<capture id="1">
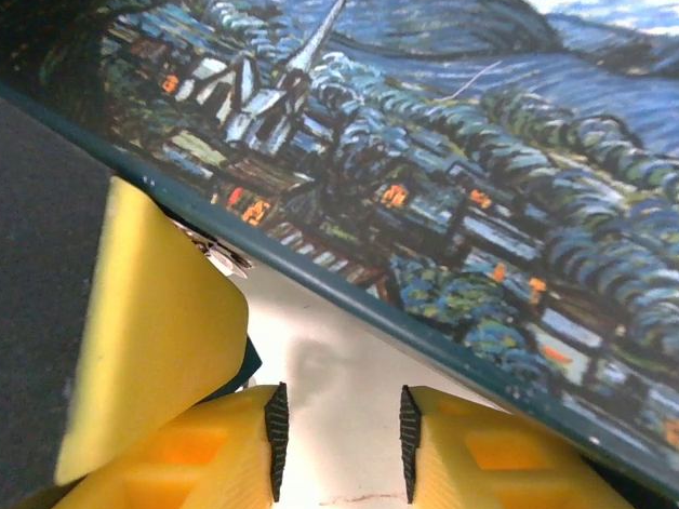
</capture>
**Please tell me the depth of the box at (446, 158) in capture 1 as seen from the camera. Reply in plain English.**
6.2 cm, roughly.

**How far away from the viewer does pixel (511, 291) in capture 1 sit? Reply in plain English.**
Its depth is about 5.8 cm.

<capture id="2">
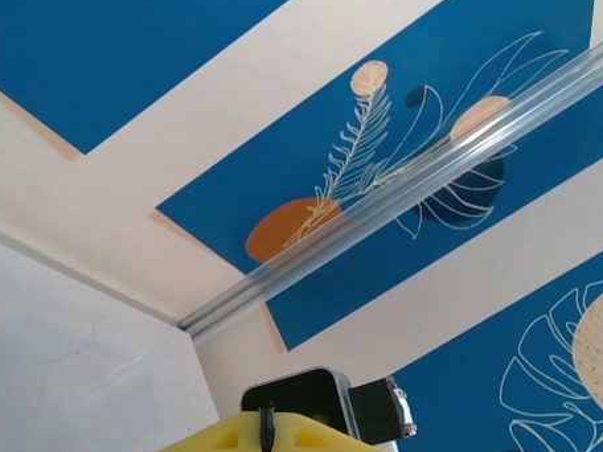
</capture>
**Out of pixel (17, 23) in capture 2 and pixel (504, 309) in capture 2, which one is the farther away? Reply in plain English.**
pixel (504, 309) in capture 2

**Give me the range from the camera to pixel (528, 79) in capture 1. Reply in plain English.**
Maybe 6.4 cm.

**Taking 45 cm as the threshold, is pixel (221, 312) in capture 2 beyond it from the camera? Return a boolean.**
True

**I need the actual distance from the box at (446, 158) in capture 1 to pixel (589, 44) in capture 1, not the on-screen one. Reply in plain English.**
Around 3.0 cm.

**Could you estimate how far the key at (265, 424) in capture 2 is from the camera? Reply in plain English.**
About 8.3 cm from the camera.

